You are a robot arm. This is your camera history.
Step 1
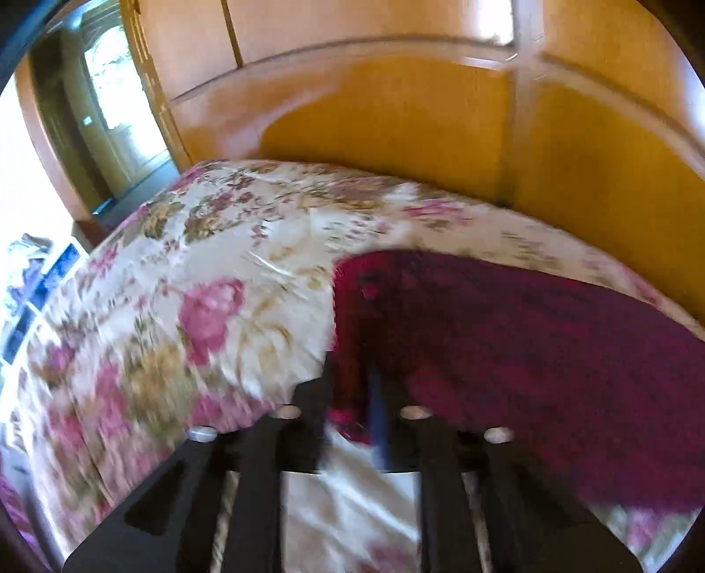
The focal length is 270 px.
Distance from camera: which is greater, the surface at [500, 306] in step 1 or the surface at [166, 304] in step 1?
surface at [166, 304] in step 1
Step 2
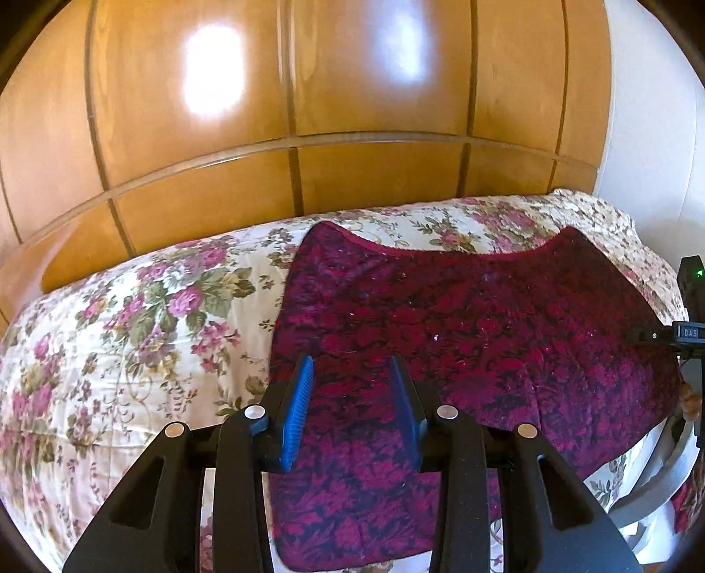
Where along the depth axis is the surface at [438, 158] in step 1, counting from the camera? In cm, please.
25.4
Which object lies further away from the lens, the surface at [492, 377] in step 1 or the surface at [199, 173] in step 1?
surface at [199, 173] in step 1
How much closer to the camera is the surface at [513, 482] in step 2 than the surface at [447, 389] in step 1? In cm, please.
4.9
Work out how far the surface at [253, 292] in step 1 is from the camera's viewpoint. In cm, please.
16.2
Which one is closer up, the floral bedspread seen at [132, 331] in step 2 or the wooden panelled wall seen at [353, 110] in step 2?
floral bedspread
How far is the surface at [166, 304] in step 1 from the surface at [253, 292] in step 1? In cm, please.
7.7
